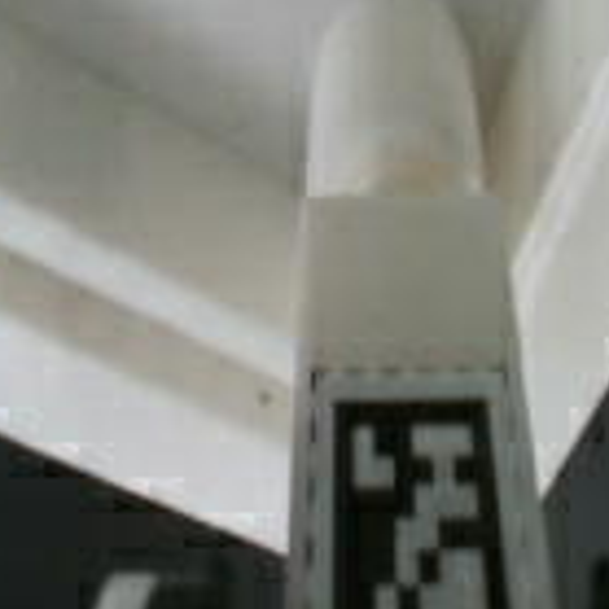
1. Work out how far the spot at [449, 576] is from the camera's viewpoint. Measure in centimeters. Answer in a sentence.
It's about 8.0 centimetres away.
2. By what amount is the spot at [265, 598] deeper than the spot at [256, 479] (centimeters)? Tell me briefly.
Close to 6.7 centimetres.
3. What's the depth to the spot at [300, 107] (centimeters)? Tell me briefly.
Looks like 14.1 centimetres.
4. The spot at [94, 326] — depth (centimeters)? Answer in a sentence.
It's about 14.0 centimetres away.
